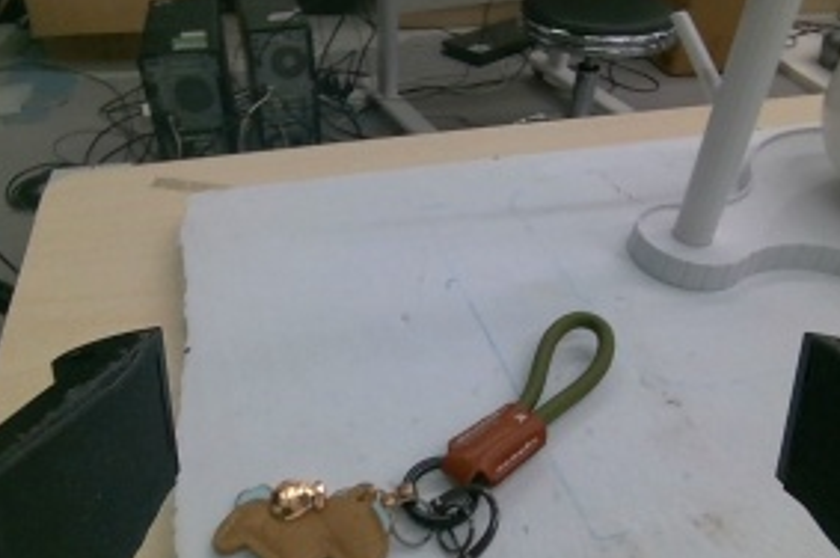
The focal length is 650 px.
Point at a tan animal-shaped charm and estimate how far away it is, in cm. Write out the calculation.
Position in the image: (336, 532)
Edges: (215, 537), (387, 537)
Span in pixels = 387 - 215 = 172 px
Physical span ≈ 5.7 cm
Distance = focal length × physical span / span in pixels = 650 × 5.7 / 172 = 21.5 cm
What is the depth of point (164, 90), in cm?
140.3
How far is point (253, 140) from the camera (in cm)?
166.3
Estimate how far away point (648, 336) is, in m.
0.295
